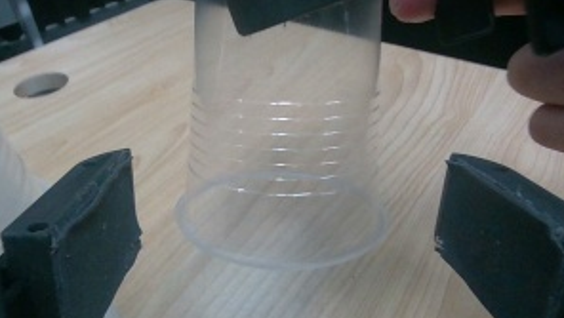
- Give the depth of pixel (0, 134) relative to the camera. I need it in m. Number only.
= 0.101
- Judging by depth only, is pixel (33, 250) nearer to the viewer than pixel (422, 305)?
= yep
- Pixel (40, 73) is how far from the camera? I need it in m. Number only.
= 0.397
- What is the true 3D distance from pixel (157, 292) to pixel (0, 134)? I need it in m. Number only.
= 0.127
